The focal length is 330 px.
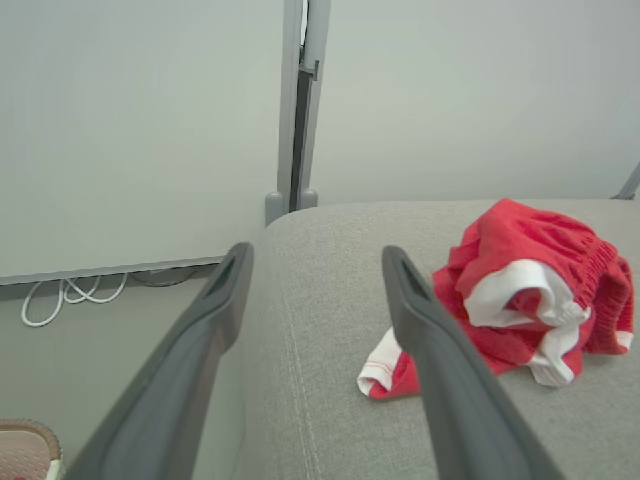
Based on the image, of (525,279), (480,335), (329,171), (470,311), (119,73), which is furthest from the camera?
(329,171)

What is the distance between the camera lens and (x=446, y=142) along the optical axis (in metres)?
0.749

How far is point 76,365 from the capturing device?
1.914 feet

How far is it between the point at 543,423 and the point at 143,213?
0.678 m

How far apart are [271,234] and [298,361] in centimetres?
19.7

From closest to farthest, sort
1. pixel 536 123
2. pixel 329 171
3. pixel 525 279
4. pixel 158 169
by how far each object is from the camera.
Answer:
pixel 525 279 → pixel 158 169 → pixel 329 171 → pixel 536 123

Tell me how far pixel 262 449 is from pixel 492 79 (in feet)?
2.572

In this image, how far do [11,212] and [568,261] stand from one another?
79.4 centimetres

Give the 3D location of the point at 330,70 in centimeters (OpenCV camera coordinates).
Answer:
(1.8, -30.9, 58.6)

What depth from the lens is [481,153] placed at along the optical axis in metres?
0.797

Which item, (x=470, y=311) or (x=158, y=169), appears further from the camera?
(x=158, y=169)

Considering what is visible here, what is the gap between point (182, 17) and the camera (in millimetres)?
477

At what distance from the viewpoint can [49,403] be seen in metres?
0.521

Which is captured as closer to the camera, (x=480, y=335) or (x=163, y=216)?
(x=480, y=335)

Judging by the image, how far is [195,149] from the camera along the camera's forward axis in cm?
59.8

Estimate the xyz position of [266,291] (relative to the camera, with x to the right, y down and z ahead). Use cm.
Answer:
(-5.8, 5.4, 34.8)

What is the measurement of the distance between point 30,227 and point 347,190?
2.067ft

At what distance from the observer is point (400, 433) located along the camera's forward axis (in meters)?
0.205

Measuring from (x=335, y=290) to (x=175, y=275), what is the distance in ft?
2.021

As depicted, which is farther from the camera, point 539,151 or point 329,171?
point 539,151

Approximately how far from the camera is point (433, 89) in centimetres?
66.1

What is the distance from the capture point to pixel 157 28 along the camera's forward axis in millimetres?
476

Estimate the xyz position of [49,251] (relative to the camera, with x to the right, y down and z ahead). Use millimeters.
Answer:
(-532, 22, 622)
